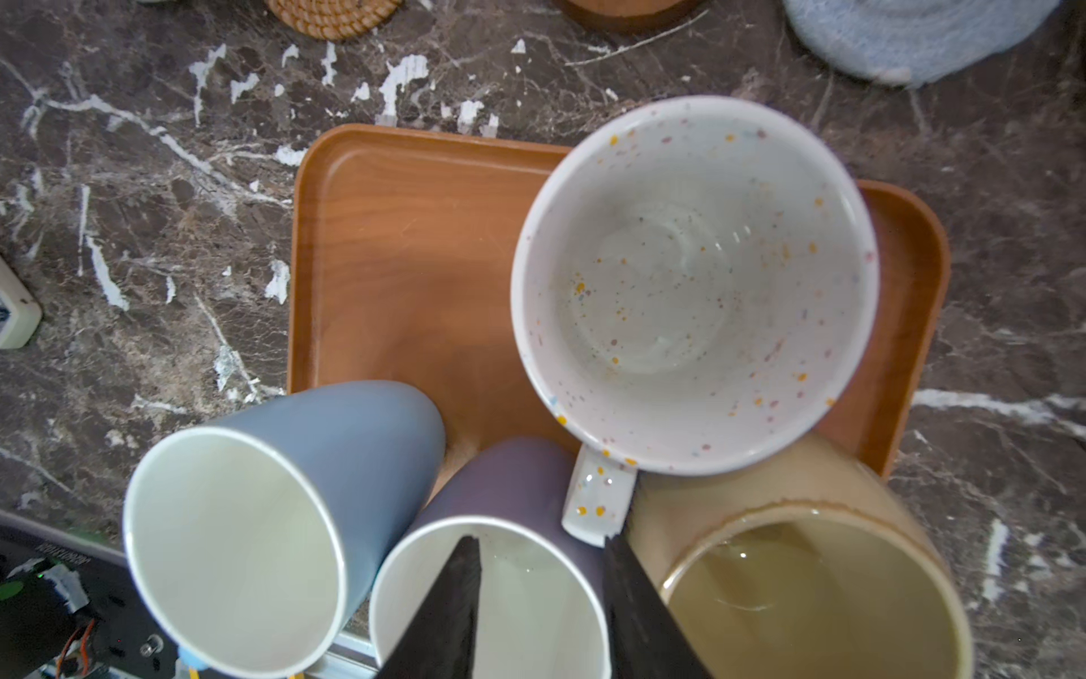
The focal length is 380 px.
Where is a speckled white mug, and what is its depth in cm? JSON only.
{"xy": [696, 265], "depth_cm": 17.7}
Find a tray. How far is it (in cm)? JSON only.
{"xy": [413, 203], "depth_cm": 20.4}
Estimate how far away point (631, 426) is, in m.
0.119
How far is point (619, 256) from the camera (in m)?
0.182
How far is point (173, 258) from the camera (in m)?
0.238
